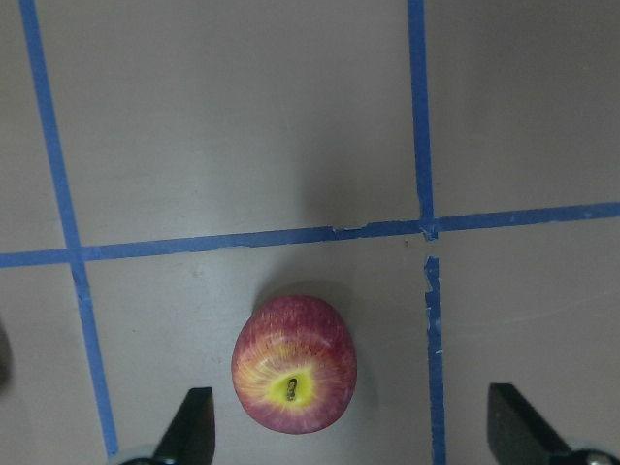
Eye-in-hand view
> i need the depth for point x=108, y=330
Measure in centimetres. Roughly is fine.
Depth: 32 cm.
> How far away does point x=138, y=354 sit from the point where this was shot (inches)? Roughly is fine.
The camera is 13 in from point x=138, y=354.
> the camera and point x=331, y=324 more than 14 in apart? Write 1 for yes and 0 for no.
0
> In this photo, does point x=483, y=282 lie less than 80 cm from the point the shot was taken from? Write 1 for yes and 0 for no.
1
